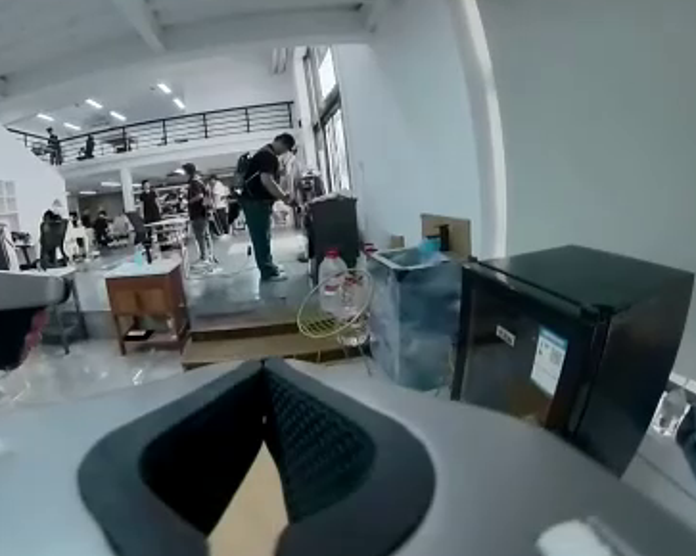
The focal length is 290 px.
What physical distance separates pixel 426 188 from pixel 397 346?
114.5 cm

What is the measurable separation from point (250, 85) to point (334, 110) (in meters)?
1.549

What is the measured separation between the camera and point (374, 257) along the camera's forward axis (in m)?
1.913

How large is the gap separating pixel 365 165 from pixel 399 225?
0.978 metres

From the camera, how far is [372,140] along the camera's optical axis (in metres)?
2.845

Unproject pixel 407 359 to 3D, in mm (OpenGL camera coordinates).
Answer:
(356, -481, -1788)

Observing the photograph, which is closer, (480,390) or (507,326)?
(507,326)

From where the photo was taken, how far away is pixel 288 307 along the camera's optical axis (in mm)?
2664

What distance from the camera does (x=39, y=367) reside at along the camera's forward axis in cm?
164.5

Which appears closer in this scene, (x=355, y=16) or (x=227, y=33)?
(x=227, y=33)

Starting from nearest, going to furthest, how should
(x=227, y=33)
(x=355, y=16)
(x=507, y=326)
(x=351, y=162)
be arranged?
(x=507, y=326) < (x=227, y=33) < (x=355, y=16) < (x=351, y=162)

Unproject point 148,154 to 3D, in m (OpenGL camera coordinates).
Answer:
(-3.227, 1.969, -3.696)

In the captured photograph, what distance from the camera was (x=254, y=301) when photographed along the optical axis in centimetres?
272.3

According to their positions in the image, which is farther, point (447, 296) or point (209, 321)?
point (209, 321)

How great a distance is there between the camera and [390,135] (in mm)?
2468

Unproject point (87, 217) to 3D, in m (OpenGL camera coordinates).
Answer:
(-4.631, 0.899, -3.778)

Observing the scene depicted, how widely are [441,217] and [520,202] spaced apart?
22.58 inches

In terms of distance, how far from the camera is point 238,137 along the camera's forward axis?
4.184 meters

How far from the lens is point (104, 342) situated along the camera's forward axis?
2236 millimetres

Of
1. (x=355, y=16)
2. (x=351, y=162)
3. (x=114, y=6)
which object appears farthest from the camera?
(x=351, y=162)

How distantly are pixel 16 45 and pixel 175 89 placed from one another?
2938mm

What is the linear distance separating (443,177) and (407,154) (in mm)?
518

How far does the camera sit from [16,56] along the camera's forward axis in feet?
3.063
